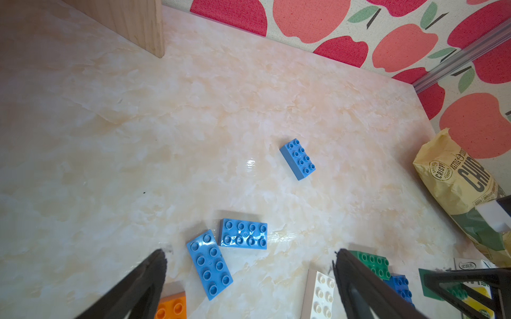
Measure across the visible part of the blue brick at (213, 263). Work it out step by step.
Actual size ≈ 3.2 cm
Endpoints: (197, 270), (223, 259)
Size in the image = √((223 - 197)² + (270 - 259)²) = 28 px
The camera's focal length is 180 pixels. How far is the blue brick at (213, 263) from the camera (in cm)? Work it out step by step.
Distance from the camera = focal length · actual size / size in the image = 180 · 3.2 / 28 = 20.6 cm
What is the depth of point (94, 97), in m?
0.250
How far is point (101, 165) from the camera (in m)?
0.224
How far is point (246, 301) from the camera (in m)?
0.227
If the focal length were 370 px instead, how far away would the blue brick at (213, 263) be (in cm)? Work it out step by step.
Distance from the camera = focal length · actual size / size in the image = 370 · 3.2 / 28 = 42.3 cm
